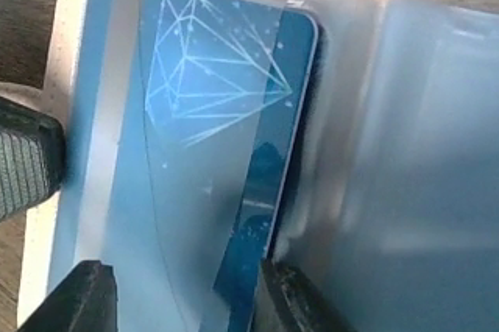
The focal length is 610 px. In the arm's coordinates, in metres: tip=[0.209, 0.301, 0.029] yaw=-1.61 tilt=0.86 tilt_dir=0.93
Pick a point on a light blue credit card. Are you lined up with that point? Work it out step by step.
Light blue credit card: pixel (180, 128)
Where the gripper would land if it went straight down: (226, 284)
Gap right in the picture ≈ -0.009 m
Gap up in the picture ≈ 0.026 m
Picture right, in the arm's axes = (cos(yaw), sin(yaw)) = (cos(-1.61), sin(-1.61)) = (-0.039, -0.999)
Picture up, in the arm's axes = (-sin(yaw), cos(yaw)) = (0.999, -0.039)
Move = gap right * picture right + gap up * picture up = -0.009 * (-0.039, -0.999) + 0.026 * (0.999, -0.039) = (0.026, 0.008) m
Goal = tip + move = (0.209, 0.301) + (0.026, 0.008) = (0.235, 0.309) m
Length of the move = sqrt(0.026^2 + 0.008^2) = 0.027 m
Lined up (within 0.02 m)? 0.027 >= 0.02, so no
